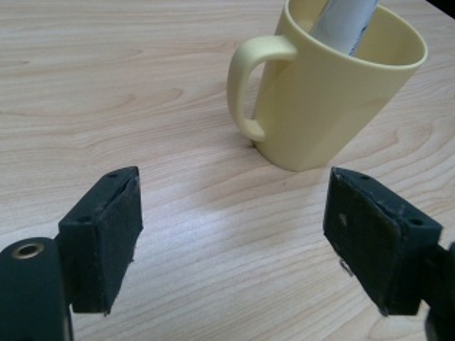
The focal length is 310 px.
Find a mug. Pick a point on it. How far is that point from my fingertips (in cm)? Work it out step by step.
Where the fingertips would meet: at (232, 188), depth ≈ 11.2 cm
Mug: at (327, 88), depth ≈ 17.0 cm
Forward = object depth - fingertip depth = 17.0 - 11.2 = 5.8 cm
Right of the fingertips ≈ 5.8 cm
Down from the fingertips ≈ -5.2 cm
Straight-line distance = √(forward² + right² + down²) = √(5.8² + 5.8² + (-5.2)²) = 9.7 cm
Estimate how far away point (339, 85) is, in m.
0.167
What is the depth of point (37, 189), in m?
0.190
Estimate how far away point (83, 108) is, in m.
0.237
